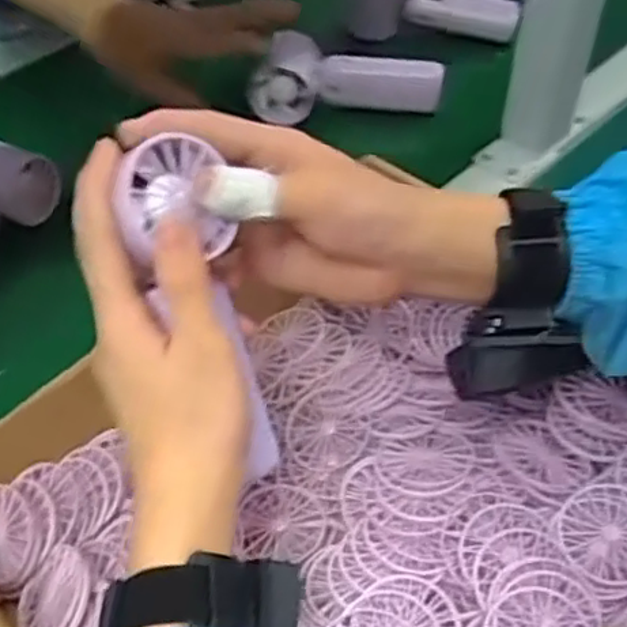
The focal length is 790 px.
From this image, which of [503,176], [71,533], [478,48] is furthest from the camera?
[478,48]

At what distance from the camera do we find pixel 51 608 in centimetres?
37.1

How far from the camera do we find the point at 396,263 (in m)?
0.37

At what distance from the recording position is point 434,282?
1.255 feet

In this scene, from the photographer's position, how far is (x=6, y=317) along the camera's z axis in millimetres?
650

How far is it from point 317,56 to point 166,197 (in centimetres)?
38.2

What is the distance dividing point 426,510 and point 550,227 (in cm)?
14.9

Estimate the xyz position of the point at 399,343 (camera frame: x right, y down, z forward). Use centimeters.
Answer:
(5.3, 2.0, 49.2)

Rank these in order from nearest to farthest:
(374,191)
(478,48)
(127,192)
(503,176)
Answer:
(127,192), (374,191), (503,176), (478,48)

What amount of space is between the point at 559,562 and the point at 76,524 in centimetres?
25.2

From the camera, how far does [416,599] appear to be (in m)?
0.37

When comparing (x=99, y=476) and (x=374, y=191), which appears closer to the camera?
(x=374, y=191)

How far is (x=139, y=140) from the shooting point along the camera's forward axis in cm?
33.1

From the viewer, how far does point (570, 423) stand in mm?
429

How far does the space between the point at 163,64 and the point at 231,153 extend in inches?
12.25

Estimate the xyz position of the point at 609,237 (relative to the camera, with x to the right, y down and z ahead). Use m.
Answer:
(0.133, -0.033, 0.367)

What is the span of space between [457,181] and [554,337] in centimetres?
26.2

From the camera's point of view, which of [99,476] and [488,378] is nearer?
[488,378]

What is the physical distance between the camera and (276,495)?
43.7 centimetres

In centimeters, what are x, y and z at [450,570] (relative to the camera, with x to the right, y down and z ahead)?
(6.8, 12.7, 37.8)

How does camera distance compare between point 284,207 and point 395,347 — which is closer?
point 284,207

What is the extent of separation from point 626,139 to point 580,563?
1.303ft

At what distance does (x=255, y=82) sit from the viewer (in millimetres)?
658
